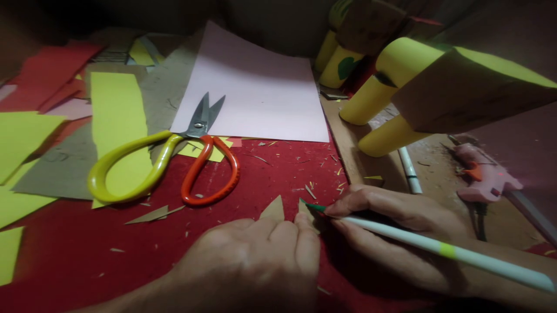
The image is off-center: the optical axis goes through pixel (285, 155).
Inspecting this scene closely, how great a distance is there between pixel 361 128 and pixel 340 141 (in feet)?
0.207

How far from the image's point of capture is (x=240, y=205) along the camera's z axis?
13.8 cm

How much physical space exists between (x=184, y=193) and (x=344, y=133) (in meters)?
0.227

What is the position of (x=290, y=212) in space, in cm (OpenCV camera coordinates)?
(0.5, 7.8, 14.3)

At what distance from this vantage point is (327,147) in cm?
20.4

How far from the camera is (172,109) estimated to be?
0.175m

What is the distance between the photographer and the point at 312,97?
250 millimetres

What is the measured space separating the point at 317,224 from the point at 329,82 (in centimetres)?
33.2

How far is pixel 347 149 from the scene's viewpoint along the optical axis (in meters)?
0.198

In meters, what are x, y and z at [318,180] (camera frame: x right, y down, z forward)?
(0.039, 0.040, 0.169)

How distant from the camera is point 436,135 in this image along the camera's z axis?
26.2 centimetres

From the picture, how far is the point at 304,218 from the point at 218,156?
0.128 metres

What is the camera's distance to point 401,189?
6.93 inches

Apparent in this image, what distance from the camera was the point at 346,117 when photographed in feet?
0.760

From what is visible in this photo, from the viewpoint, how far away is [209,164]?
156 millimetres

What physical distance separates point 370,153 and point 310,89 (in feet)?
0.617

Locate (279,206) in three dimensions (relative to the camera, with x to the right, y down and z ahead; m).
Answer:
(-0.007, 0.069, 0.141)

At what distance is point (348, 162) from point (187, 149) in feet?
0.656
